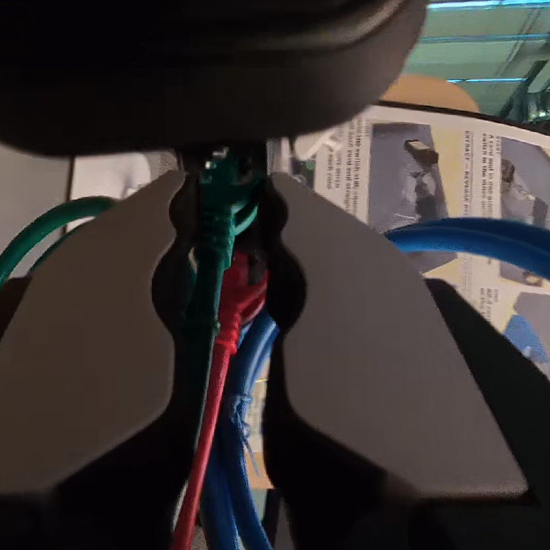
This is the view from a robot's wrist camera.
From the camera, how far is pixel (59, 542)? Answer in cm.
Around 6.1 centimeters.

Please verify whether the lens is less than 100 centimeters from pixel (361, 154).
Yes.

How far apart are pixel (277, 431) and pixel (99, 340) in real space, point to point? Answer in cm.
Just about 2.9 centimeters.

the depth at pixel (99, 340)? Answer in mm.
Roughly 83 millimeters.

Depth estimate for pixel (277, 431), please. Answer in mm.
Around 75 millimeters.

